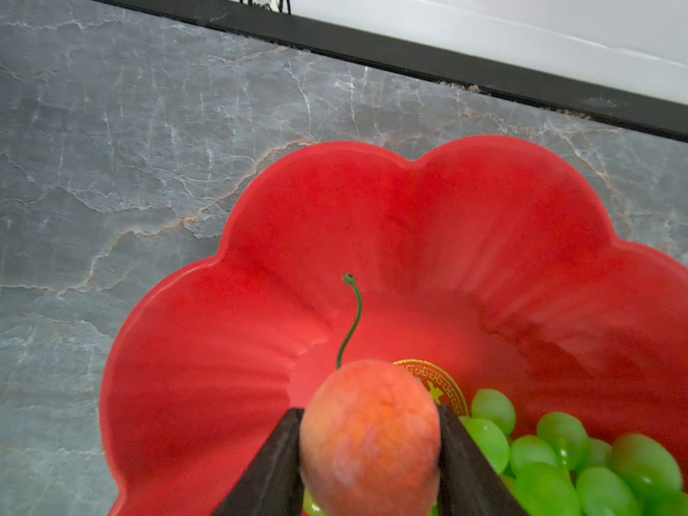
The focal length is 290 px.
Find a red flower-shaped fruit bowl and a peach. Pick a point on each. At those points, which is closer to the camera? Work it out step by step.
Red flower-shaped fruit bowl: at (509, 291), depth ≈ 15.0 cm
Peach: at (369, 434), depth ≈ 7.1 cm
Compare the depths: 7.1 < 15.0
Closer: peach
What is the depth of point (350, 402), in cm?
7.6
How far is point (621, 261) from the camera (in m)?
0.12
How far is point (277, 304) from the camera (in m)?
0.14
